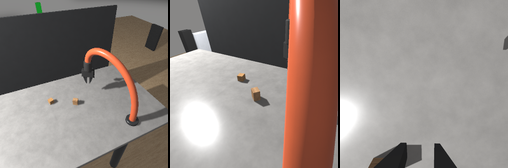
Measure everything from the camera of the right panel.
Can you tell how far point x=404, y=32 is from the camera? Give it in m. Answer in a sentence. It's about 0.190 meters away.
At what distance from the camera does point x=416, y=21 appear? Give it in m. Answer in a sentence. I'd estimate 0.185 meters.
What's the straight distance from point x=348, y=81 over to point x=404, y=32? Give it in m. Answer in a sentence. My estimate is 0.117 meters.
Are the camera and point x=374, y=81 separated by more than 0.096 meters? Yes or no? Yes.
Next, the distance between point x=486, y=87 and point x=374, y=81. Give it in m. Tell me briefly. Approximately 0.176 meters.
